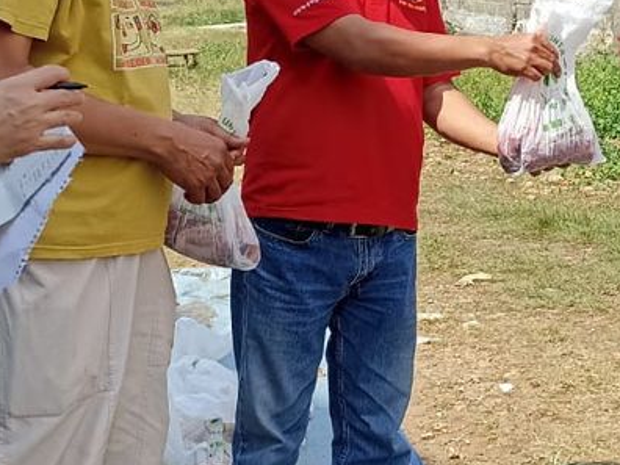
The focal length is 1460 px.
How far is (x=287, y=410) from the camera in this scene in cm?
316

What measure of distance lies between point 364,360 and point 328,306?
0.64 feet

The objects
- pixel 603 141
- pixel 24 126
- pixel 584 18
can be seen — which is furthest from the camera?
pixel 603 141

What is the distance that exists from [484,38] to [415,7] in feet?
0.84

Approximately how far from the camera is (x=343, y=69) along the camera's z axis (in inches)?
121

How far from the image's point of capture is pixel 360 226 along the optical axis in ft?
10.2

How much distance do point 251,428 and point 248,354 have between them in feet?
0.51

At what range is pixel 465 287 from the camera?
6719 mm

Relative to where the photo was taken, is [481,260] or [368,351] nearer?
[368,351]

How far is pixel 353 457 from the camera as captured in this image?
3.30 m

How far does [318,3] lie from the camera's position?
9.73 ft

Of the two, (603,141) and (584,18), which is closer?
(584,18)

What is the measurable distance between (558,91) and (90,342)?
1260mm

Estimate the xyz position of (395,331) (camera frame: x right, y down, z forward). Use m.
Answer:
(0.19, 0.22, 3.25)

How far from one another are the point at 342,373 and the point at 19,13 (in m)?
1.27

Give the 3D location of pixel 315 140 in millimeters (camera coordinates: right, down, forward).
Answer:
(13, -192, 3059)

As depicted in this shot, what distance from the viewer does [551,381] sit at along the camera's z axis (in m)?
5.33

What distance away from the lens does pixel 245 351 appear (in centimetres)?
318

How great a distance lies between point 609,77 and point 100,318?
30.7 feet

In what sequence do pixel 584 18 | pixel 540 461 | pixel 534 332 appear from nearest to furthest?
1. pixel 584 18
2. pixel 540 461
3. pixel 534 332

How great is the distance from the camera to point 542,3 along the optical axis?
3.23 meters

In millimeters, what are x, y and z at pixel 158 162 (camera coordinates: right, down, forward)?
(-254, -121, 2539)

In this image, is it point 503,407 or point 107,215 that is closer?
point 107,215
